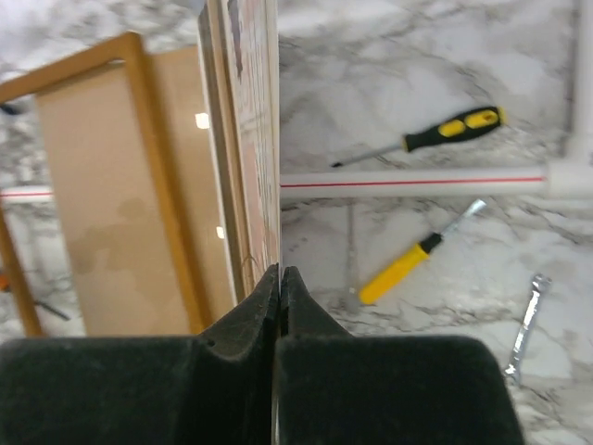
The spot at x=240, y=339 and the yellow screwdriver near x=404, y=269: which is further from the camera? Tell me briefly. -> The yellow screwdriver near x=404, y=269, by depth.
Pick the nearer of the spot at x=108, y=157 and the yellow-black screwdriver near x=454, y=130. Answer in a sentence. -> The closer one is the yellow-black screwdriver near x=454, y=130.
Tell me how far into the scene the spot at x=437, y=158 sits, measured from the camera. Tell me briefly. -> Roughly 337 mm from the viewpoint.
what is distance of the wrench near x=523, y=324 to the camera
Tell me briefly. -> Around 332 mm.
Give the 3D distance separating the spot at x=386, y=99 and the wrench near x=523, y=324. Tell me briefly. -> Roughly 246 mm in a straight line.
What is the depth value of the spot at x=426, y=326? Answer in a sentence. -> That's 355 mm.
